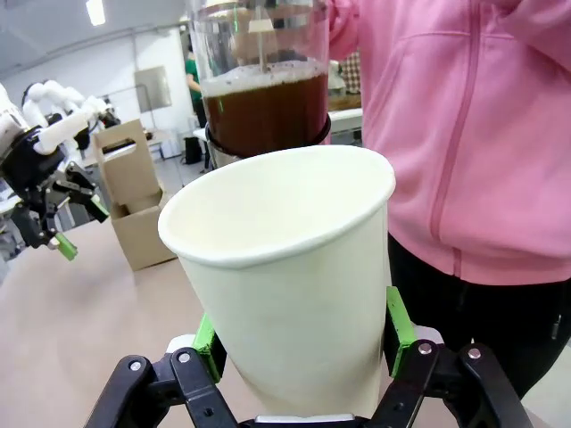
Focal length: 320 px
> How far apart are point (283, 317) and point (101, 389) in real space, point to point in cm?
~30.9 centimetres
> Please compute the straight-line distance between point (92, 84) and point (86, 341). Use cm.
~624.3 centimetres
> Please identify which of point (86, 341) and point (92, 84) is nearest the camera.
Point (86, 341)
> Can you tell how far point (58, 19) is from the camera in cm?
~339.3 centimetres
